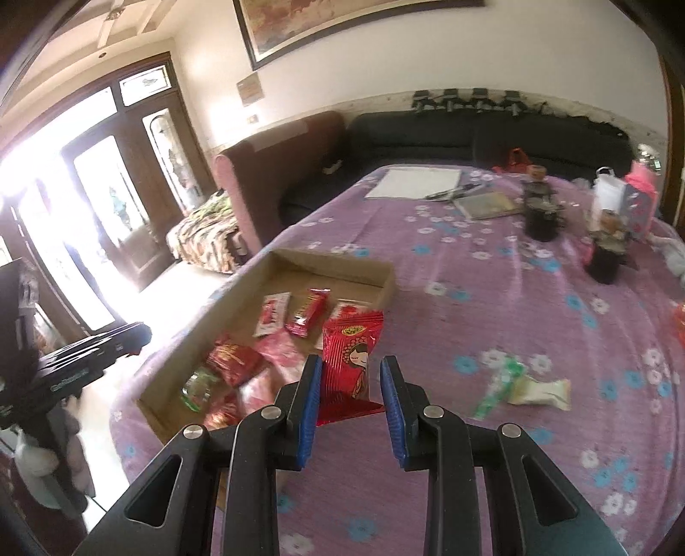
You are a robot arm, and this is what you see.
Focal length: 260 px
extra depth of the point at <374, 153> over the point at <237, 149> (cm) = 36
more distant: the point at <343, 501> or the point at <474, 157> = point at <474, 157>
farther one between the point at <397, 144> and the point at <150, 274> = point at <150, 274>
the point at <237, 149> distance from the point at <343, 501> (cm) = 143
camera depth of the point at <366, 228> (cm) = 45
Euclidean distance the point at <474, 157> to the point at <150, 274> (cm) = 321
estimated 3D distance, the point at <374, 153> to the point at <397, 144> (cm) = 16
